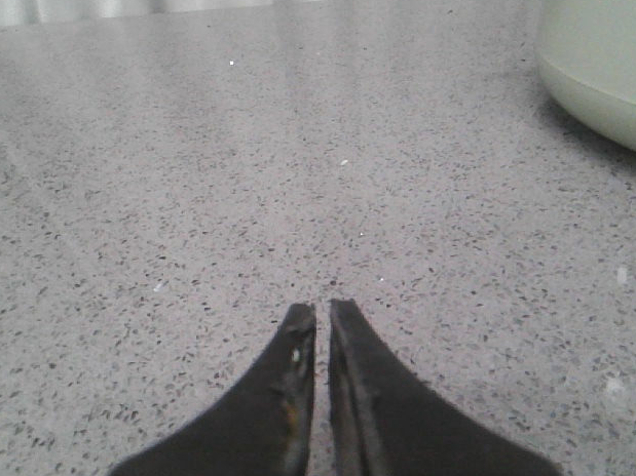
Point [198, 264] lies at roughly 21 cm from the camera.
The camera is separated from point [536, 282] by 19 cm.
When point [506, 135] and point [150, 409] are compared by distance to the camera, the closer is point [150, 409].
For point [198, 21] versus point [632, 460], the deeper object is point [198, 21].
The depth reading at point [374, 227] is 22 cm.
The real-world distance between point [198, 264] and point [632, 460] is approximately 16 cm.
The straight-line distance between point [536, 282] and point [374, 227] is 7 cm.
